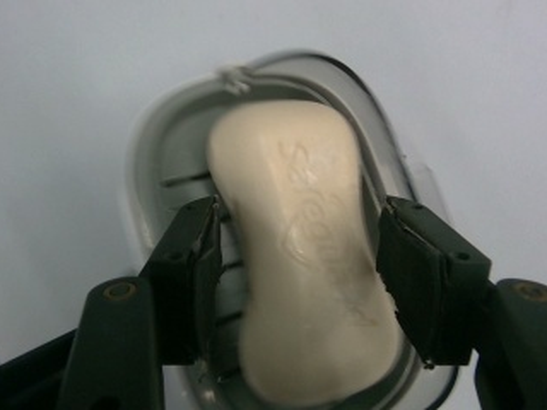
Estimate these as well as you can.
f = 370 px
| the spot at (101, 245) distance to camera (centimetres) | 15 |
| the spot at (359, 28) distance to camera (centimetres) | 18 |
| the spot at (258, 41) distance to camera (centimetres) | 17 |
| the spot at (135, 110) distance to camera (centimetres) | 16 |
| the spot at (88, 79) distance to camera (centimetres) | 16 |
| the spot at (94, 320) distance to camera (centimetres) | 6 |
